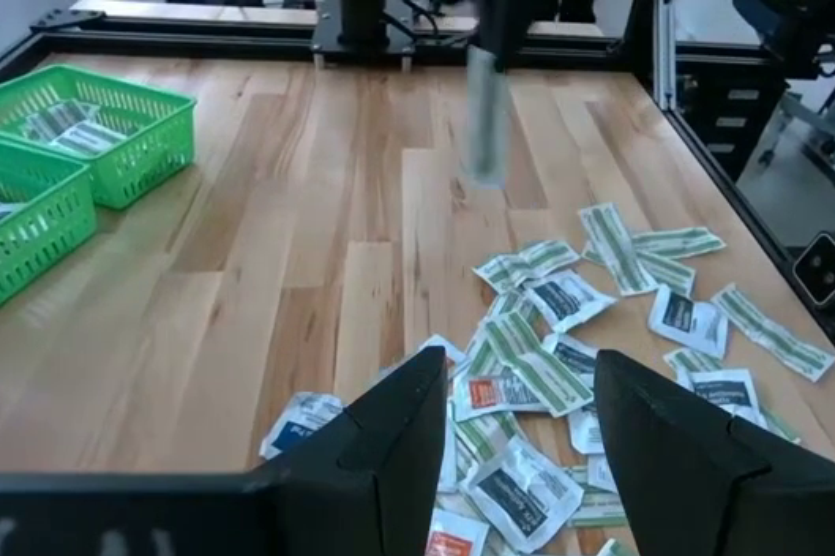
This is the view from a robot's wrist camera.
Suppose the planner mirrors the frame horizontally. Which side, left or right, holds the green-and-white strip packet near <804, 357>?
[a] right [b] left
b
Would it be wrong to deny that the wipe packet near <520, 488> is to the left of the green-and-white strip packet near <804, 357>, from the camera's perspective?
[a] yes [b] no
a
